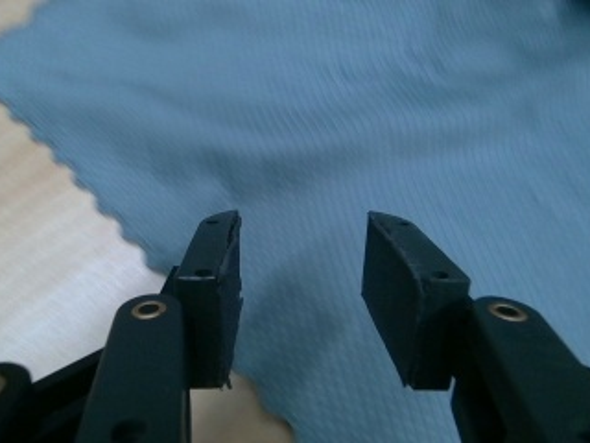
**Question:** How far away from the viewer does pixel (200, 82) sit (inches)?
**Answer:** ~6.1 in

**Question:** In this photo, does the cloth at pixel (389, 111) lie less than 10 in from the point the shot was taken from? Return a boolean.
**Answer:** true

**Question:** Guess how far pixel (192, 170) is from the lens. (Unit: inches)
**Answer:** ~5.5 in

**Question:** Who's closer to the camera, pixel (32, 203) or pixel (163, 23)?
**Answer:** pixel (32, 203)

**Question:** How far is pixel (487, 194) from where the picture was taken (inches)?
**Answer:** ~5.7 in

